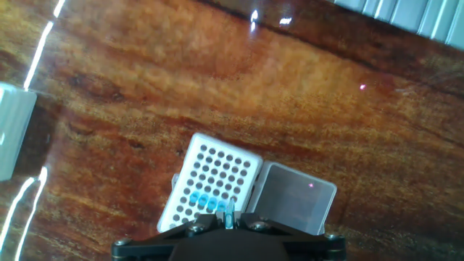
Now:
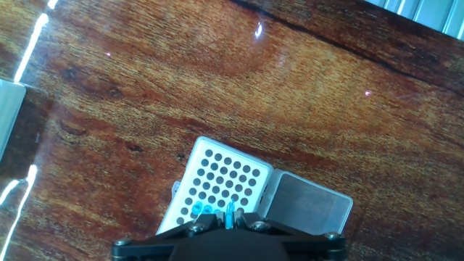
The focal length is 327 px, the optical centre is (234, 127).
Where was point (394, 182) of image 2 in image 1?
[376, 170]
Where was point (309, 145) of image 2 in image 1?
[296, 138]
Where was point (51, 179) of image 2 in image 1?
[62, 175]
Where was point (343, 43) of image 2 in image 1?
[325, 44]
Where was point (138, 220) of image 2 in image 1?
[143, 210]
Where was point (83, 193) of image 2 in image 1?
[91, 187]
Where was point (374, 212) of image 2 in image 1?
[358, 197]
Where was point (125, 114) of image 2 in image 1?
[128, 115]
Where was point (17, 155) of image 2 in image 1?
[31, 155]
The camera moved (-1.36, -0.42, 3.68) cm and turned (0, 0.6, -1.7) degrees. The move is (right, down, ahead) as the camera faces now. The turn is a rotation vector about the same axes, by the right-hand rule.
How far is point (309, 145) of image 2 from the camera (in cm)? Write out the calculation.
In image 1: (296, 138)
Lens distortion: small
Corrected for the turn = (296, 138) rotated by (0, -0.6, 1.7) degrees = (292, 140)
Shift in x = 292 − 309 = -17 px
Pixels from centre = 292 − 234 = 58 px
Depth = (focal length × move right − pixels from centre × move ahead) / shift = (327 × (-1.36) − 58 × 3.68) / (-17) = (-444.72 − 213.44) / (-17) = -658.16 / (-17) = 38.7 cm
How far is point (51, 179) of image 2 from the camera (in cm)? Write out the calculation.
In image 1: (62, 175)
Lens distortion: small
Corrected for the turn = (62, 175) rotated by (0, -0.6, 1.7) degrees = (56, 170)
Shift in y = 170 − 179 = -9 px, too small to triangulate
Depth by eye ≈ 38.7 cm
